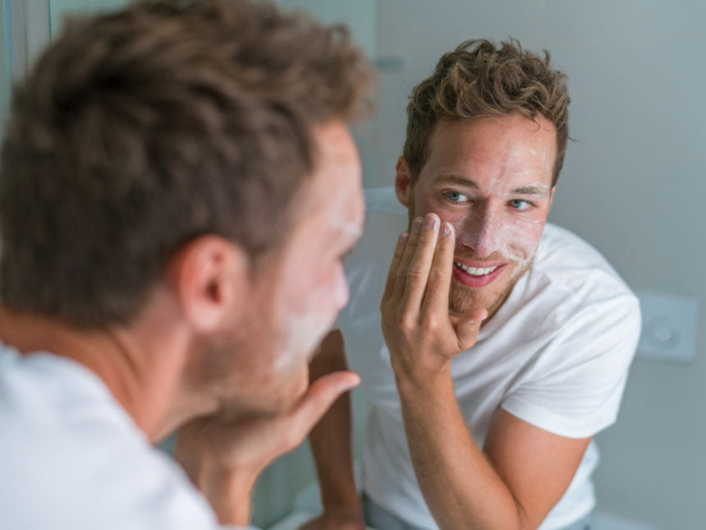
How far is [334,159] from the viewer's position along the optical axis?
53 cm

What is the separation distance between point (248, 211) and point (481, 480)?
552 mm

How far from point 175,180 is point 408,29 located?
1.08m

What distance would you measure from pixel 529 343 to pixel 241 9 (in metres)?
0.66

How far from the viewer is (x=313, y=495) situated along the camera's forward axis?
1.44 metres

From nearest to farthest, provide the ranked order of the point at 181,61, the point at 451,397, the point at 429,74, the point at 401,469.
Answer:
the point at 181,61 < the point at 451,397 < the point at 401,469 < the point at 429,74

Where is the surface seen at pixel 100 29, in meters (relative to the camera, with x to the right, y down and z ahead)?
(-0.17, -0.15, 0.48)

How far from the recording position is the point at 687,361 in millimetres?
1317

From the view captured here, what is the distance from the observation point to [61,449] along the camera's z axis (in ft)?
1.29

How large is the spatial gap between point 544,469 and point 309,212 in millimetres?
594

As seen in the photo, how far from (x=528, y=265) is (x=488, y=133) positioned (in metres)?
0.20

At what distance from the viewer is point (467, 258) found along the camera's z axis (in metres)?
0.98

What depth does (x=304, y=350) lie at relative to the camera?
58cm

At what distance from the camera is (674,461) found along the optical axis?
1370 mm

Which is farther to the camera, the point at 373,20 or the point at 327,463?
the point at 373,20

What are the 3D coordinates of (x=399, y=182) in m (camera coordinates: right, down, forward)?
(0.07, -0.12, 1.11)

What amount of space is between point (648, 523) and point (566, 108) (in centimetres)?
84

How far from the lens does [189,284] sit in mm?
472

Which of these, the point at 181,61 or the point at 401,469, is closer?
the point at 181,61

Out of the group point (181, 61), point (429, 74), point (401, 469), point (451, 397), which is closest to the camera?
point (181, 61)

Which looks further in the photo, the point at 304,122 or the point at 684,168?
the point at 684,168

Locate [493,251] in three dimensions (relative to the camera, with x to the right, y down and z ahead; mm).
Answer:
(181, -18, 966)

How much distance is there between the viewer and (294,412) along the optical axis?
67cm
